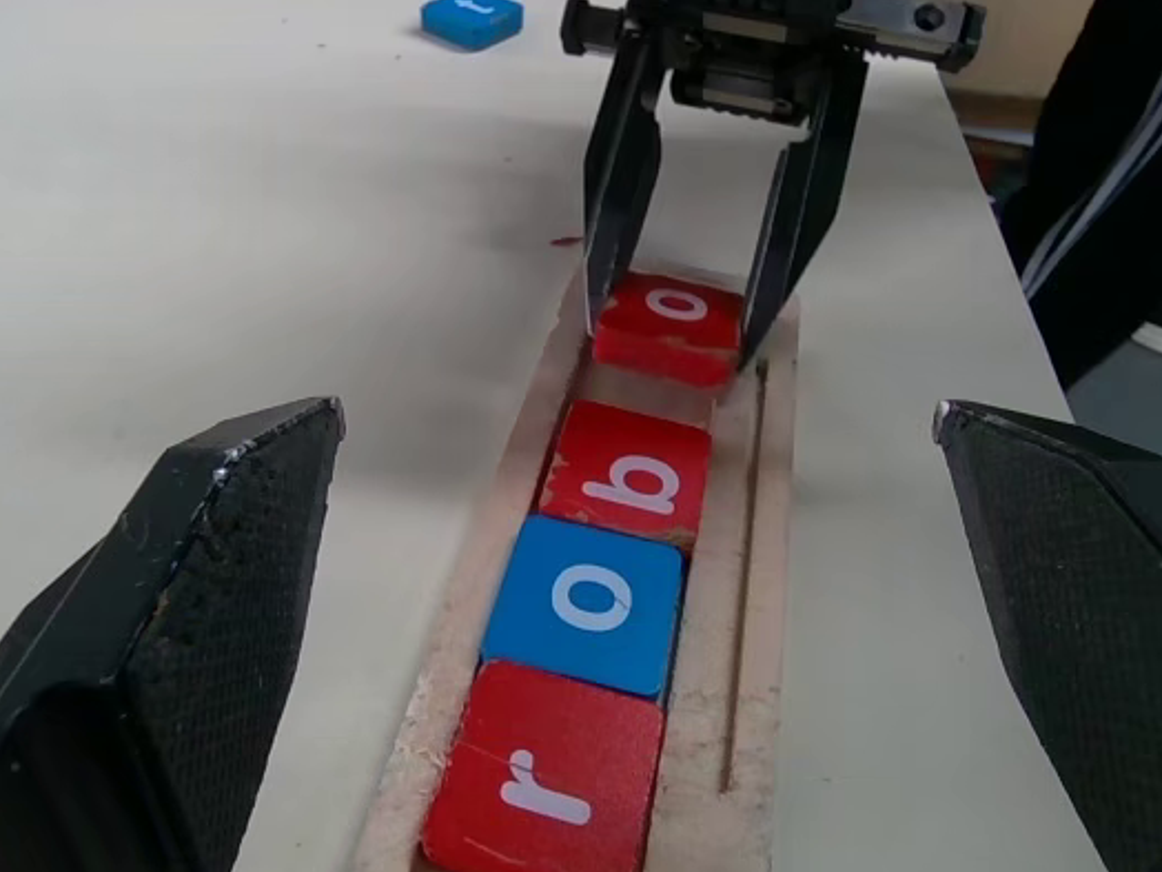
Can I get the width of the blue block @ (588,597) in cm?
3.1cm.
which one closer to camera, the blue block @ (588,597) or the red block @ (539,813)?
The red block.
